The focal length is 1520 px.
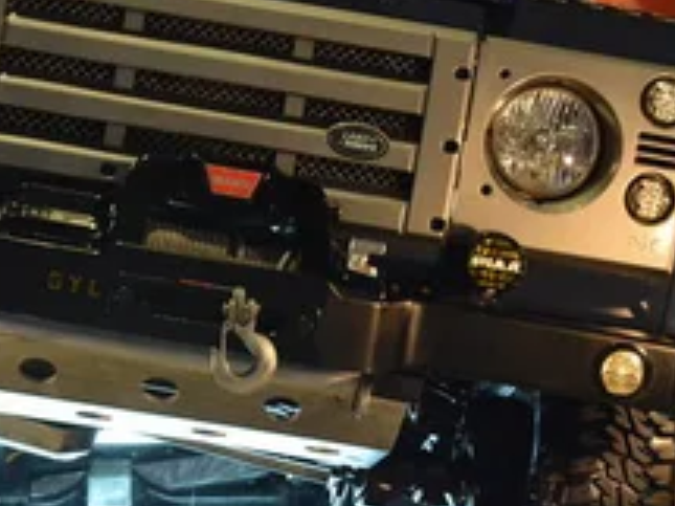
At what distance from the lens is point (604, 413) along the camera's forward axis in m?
3.19

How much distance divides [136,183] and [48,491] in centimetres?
183

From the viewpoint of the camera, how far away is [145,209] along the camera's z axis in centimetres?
271

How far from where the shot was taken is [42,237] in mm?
2639

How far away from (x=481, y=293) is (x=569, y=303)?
0.20 meters

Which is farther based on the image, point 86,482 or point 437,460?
point 86,482

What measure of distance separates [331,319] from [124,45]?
622 mm

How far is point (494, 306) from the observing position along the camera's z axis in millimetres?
2879

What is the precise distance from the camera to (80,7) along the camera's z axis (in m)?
2.74

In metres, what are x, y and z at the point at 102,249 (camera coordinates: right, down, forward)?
(-0.41, 0.00, 2.64)

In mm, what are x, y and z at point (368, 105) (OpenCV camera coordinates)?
(57, -275, 2826)

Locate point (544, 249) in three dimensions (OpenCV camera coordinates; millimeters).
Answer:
(387, -8, 2917)

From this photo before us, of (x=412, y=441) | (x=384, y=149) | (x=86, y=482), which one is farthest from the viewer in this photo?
(x=86, y=482)

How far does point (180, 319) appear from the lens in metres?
2.69

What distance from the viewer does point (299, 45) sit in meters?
2.79

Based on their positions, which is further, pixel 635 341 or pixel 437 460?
pixel 437 460

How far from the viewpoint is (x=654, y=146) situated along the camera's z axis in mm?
2931

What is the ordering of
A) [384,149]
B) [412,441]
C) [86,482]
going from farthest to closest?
[86,482] > [412,441] > [384,149]

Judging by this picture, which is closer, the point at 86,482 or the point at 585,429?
the point at 585,429

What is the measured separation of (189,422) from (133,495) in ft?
5.20

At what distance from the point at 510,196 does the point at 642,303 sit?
32 cm

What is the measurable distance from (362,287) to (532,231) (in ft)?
1.17

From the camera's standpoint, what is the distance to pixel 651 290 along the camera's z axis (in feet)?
9.71
